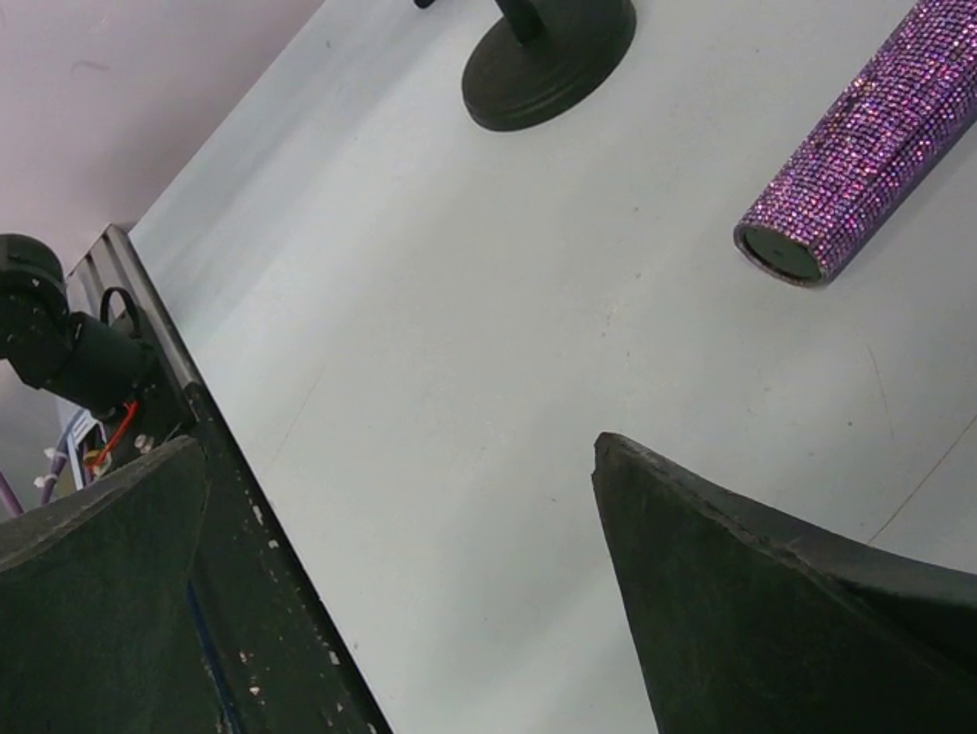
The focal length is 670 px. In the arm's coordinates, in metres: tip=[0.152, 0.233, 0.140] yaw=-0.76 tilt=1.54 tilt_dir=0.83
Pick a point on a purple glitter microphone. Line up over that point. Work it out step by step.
Purple glitter microphone: pixel (960, 45)
Going straight down, the gripper lands at: (619, 601)
Offset right in the image ≈ 0.162 m
Offset up in the image ≈ 0.142 m
Image right, in the arm's axes = (cos(yaw), sin(yaw)) = (cos(-0.76), sin(-0.76)) = (0.725, -0.689)
Image up, in the arm's axes = (-sin(yaw), cos(yaw)) = (0.689, 0.725)
Move = offset right × image right + offset up × image up = 0.162 × (0.725, -0.689) + 0.142 × (0.689, 0.725) = (0.215, -0.009) m
New position = tip + move = (0.152, 0.233) + (0.215, -0.009) = (0.367, 0.224) m
Length of the move = √(0.215² + (-0.009)²) = 0.215 m
Lined up before moving (within 0.02 m)? 0.215 ≥ 0.02, so no
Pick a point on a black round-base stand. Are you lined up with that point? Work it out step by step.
Black round-base stand: pixel (552, 50)
Going straight down, the gripper lands at: (619, 601)
Offset right in the image ≈ 0.034 m (measured in the arm's xy plane; from this camera angle, the point appears left of the landing spot)
Offset up in the image ≈ 0.303 m
Image right, in the arm's axes = (cos(yaw), sin(yaw)) = (cos(-0.76), sin(-0.76)) = (0.725, -0.689)
Image up, in the arm's axes = (-sin(yaw), cos(yaw)) = (0.689, 0.725)
Move = offset right × image right + offset up × image up = 0.034 × (0.725, -0.689) + 0.303 × (0.689, 0.725) = (0.233, 0.196) m
New position = tip + move = (0.152, 0.233) + (0.233, 0.196) = (0.385, 0.429) m
Length of the move = √(0.233² + 0.196²) = 0.304 m
Lined up (within 0.02 m)? 0.304 ≥ 0.02, so no
